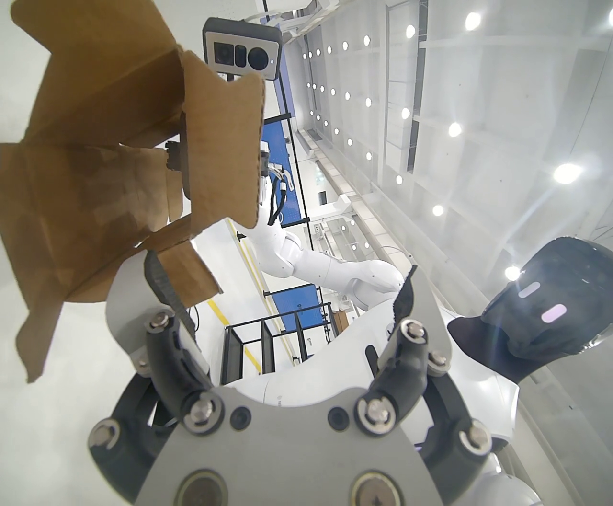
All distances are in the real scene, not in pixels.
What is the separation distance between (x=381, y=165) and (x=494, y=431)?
219.92 inches

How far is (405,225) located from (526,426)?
379.2 centimetres

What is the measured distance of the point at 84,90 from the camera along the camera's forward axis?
7.1cm

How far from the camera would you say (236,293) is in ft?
9.420

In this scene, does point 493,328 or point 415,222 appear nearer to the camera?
point 493,328

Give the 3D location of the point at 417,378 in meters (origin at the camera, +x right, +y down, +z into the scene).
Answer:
(0.036, 0.035, 0.065)

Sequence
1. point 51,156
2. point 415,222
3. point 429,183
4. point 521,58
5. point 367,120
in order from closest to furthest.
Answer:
point 51,156 < point 521,58 < point 429,183 < point 415,222 < point 367,120

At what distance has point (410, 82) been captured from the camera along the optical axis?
379.3cm

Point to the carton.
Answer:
(96, 191)

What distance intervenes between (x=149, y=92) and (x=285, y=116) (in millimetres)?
2912

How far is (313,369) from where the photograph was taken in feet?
1.600

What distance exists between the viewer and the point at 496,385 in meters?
0.352

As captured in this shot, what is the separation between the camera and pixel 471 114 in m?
3.000

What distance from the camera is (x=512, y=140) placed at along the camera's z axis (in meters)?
2.633

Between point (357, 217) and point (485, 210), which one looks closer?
point (485, 210)

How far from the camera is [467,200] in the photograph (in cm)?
348.3

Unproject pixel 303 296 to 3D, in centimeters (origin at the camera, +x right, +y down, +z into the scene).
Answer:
(17.5, 66.5, 386.8)

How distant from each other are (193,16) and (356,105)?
4.338 meters
